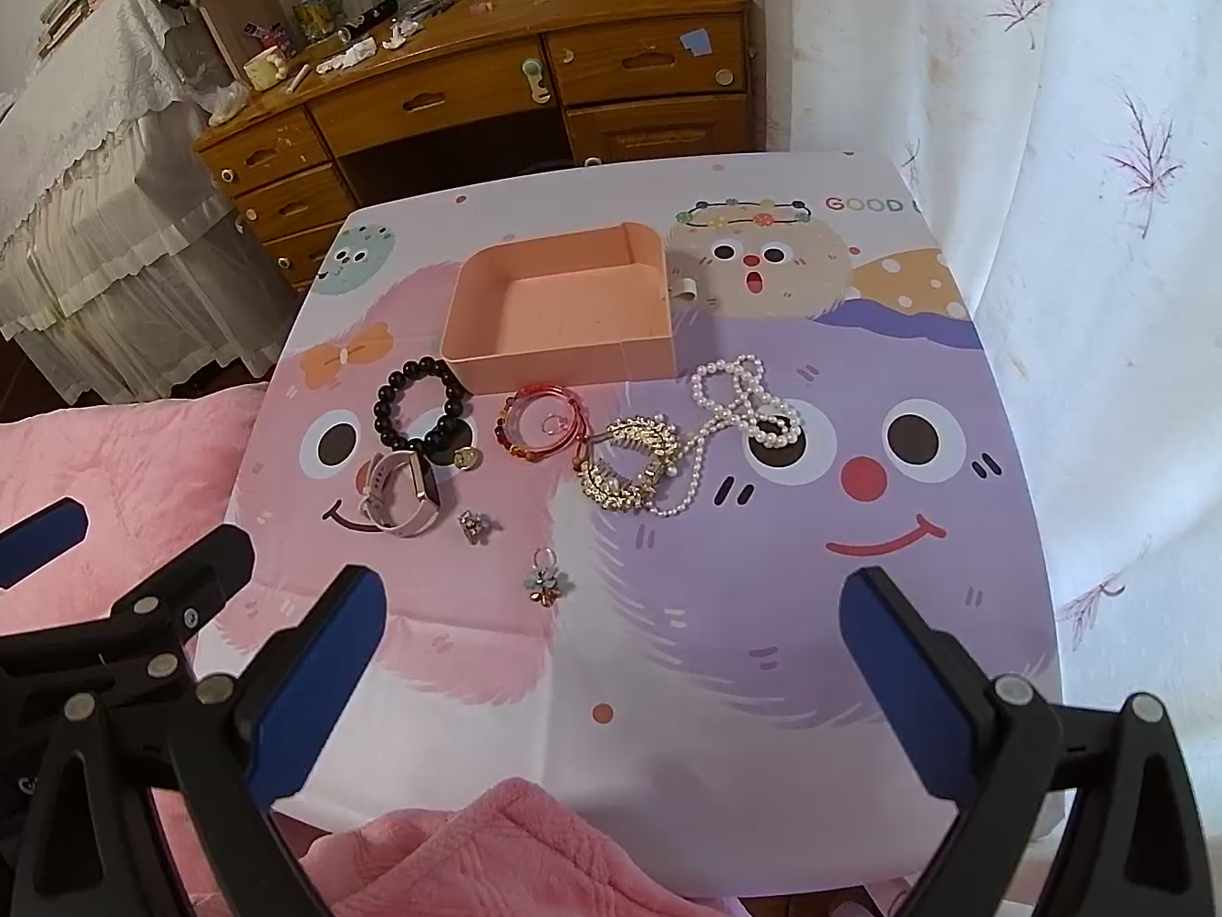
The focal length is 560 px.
**Question:** Which is more compact in actual size, the pink organizer box @ column 573, row 310 or the jewelry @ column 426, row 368? Format: JSON
**Answer:** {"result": "jewelry"}

**Question:** which way must the jewelry travel sideways to end up centred in the photo? Format: JSON
**Answer:** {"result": "right"}

**Question:** For the jewelry @ column 426, row 368 to reach the location of the pink organizer box @ column 573, row 310, what distances along the camera's left/right, up/down and forward/back are needed? (Unit: centimeters) Roughly is fine. Use signs: + is right and up and forward. Format: JSON
**Answer:** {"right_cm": 13, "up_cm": 5, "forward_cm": 1}

